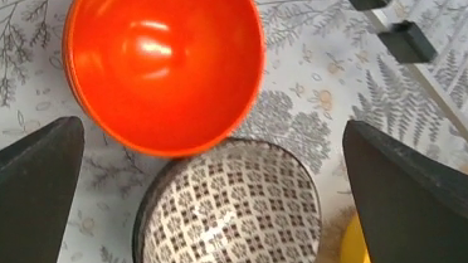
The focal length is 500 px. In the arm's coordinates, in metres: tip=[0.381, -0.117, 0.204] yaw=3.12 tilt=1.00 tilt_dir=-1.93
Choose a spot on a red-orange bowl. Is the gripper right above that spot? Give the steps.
Red-orange bowl: pixel (164, 47)
Spot straight below the gripper: (101, 110)
Error right in the picture ≈ 0.042 m
Error up in the picture ≈ 0.037 m
Picture right, in the arm's axes = (cos(yaw), sin(yaw)) = (cos(3.12), sin(3.12)) = (-1.000, 0.022)
Picture up, in the arm's axes = (-sin(yaw), cos(yaw)) = (-0.022, -1.000)
Move = error right × picture right + error up × picture up = 0.042 × (-1.000, 0.022) + 0.037 × (-0.022, -1.000) = (-0.043, -0.036) m
Target = tip + move = (0.381, -0.117) + (-0.043, -0.036) = (0.338, -0.153) m
Length of the move = √((-0.043)² + (-0.036)²) = 0.056 m
Lined up (within 0.02 m)? 0.056 ≥ 0.02, so no
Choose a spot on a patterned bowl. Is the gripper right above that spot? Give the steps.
Patterned bowl: pixel (228, 228)
Spot straight below the gripper: (101, 110)
Error right in the picture ≈ 0.092 m
Error up in the picture ≈ -0.081 m
Picture right, in the arm's axes = (cos(yaw), sin(yaw)) = (cos(3.12), sin(3.12)) = (-1.000, 0.022)
Picture up, in the arm's axes = (-sin(yaw), cos(yaw)) = (-0.022, -1.000)
Move = error right × picture right + error up × picture up = 0.092 × (-1.000, 0.022) + (-0.081) × (-0.022, -1.000) = (-0.090, 0.083) m
Target = tip + move = (0.381, -0.117) + (-0.090, 0.083) = (0.291, -0.034) m
Length of the move = √((-0.090)² + 0.083²) = 0.122 m
Lined up (within 0.02 m)? 0.122 ≥ 0.02, so no
